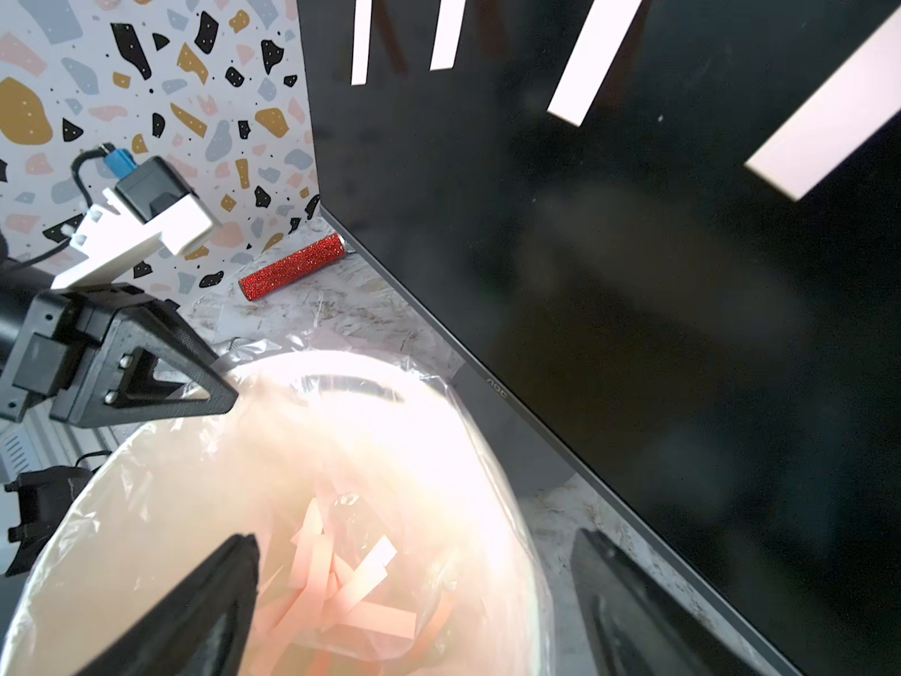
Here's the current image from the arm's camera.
Should the end effector go left or right so it's aligned with the strip at 848,116?
A) right B) left
Answer:
A
my fingertips and the plastic liner at 349,435, less than 10 cm apart?
A) Yes B) No
Answer:
B
How far should I advance the hand so its fingertips are level with the strip at 848,116?
A) 24.8 cm B) 4.0 cm C) 13.5 cm D) 7.3 cm
Answer:
D
